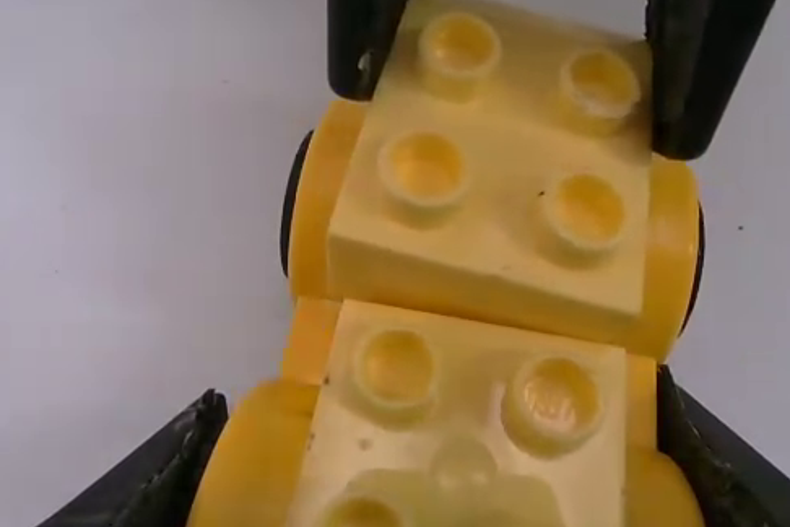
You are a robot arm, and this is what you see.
Input: Are my finger tips less than 6 centimeters off from the block at (x=467, y=443)? Return JSON.
Output: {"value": true}
